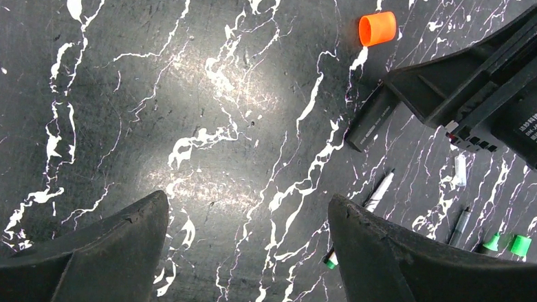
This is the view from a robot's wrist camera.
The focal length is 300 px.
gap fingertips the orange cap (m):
0.221
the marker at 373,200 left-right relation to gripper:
right
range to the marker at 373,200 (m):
0.335
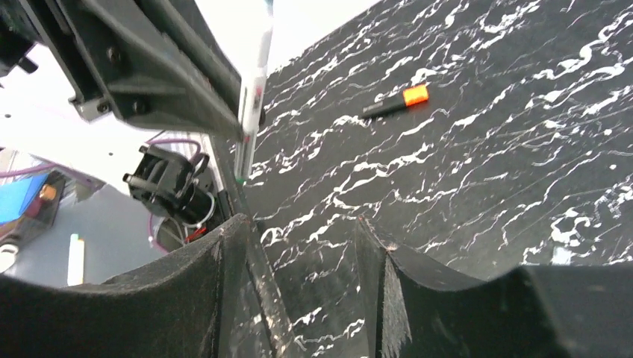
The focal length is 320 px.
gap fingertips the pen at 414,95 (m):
0.410
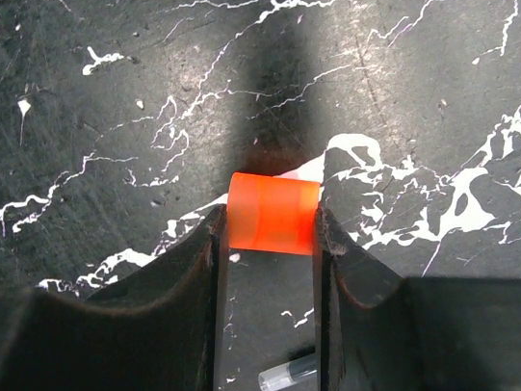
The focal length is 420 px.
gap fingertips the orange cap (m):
0.009
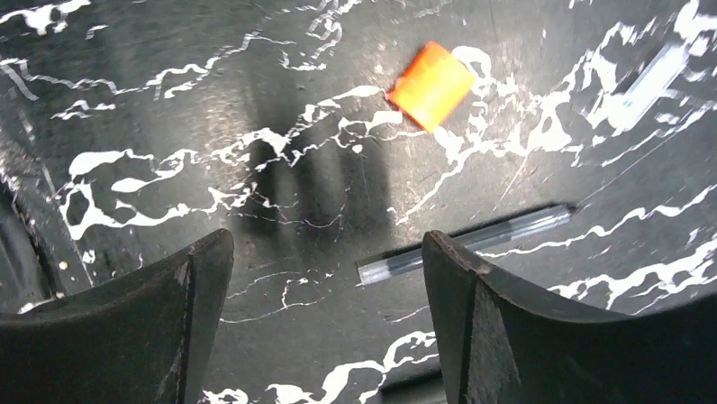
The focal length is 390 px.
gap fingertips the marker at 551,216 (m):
0.122
